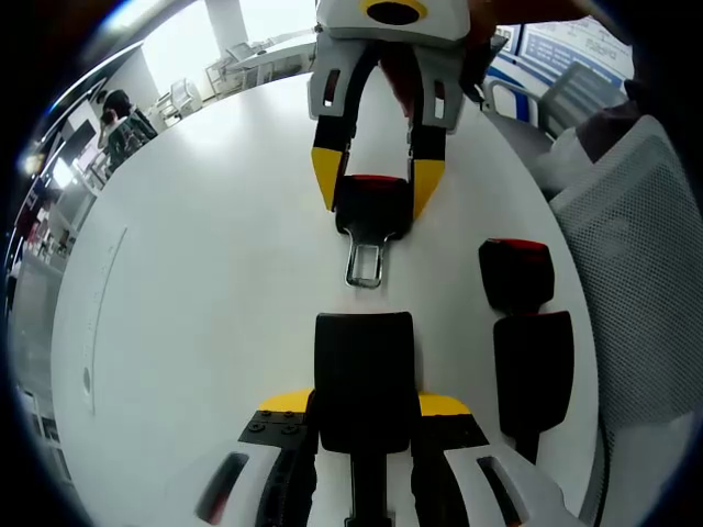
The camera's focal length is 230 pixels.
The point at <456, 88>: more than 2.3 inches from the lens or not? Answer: yes
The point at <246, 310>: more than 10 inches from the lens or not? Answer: no
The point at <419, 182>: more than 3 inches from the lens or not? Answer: yes
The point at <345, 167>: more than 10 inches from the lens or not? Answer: no
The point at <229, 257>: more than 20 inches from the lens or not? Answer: no
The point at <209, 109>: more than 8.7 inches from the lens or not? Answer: yes
